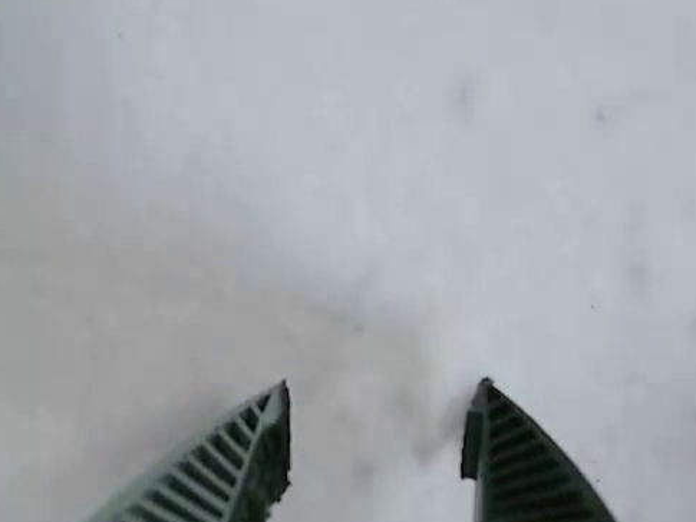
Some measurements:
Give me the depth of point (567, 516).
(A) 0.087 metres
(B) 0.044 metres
(A)
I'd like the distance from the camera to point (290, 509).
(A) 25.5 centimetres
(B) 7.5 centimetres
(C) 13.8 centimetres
(C)
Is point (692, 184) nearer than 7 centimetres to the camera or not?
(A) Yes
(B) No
(B)
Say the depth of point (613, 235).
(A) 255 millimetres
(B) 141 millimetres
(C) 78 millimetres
(B)
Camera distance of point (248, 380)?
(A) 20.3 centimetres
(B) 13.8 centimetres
(B)
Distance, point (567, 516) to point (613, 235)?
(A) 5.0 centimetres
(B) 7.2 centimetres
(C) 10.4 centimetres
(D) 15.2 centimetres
(B)
